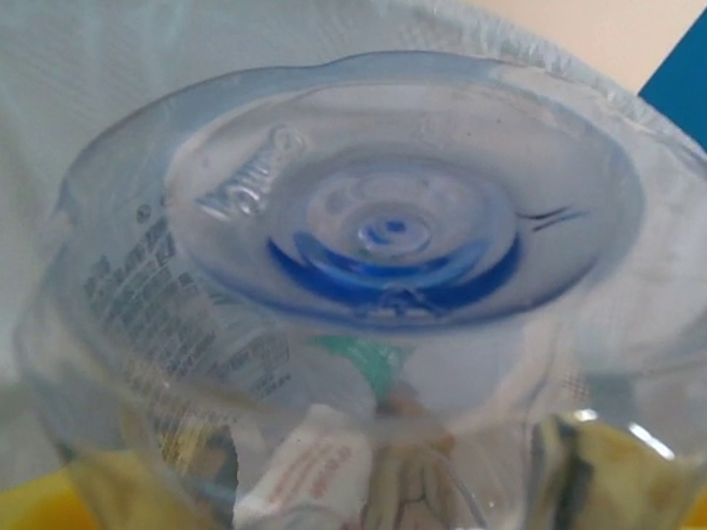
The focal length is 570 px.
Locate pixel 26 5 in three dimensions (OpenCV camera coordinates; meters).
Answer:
(-0.078, -0.062, 0.134)

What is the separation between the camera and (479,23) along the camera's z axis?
0.153 meters

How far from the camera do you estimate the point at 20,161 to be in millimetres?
160

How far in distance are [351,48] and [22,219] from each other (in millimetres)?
111

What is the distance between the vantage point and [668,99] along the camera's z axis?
283mm

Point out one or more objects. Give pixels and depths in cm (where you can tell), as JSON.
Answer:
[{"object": "clear plastic bottle", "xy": [391, 231]}, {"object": "white-and-blue bag", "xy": [3, 128], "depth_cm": 14.9}]

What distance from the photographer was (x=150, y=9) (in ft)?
0.484

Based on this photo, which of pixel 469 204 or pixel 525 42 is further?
pixel 469 204

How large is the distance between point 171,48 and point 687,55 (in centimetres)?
23.8

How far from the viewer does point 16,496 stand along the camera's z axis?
7.0 centimetres

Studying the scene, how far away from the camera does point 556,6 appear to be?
250mm

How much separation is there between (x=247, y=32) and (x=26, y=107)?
2.44 inches

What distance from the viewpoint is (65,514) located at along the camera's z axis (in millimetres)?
73

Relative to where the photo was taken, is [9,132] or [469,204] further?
[469,204]

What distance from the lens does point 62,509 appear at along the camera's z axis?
7.3 centimetres

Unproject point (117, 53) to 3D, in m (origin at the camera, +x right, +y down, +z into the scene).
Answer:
(-0.064, -0.057, 0.153)

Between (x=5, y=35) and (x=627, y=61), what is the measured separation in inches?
10.22
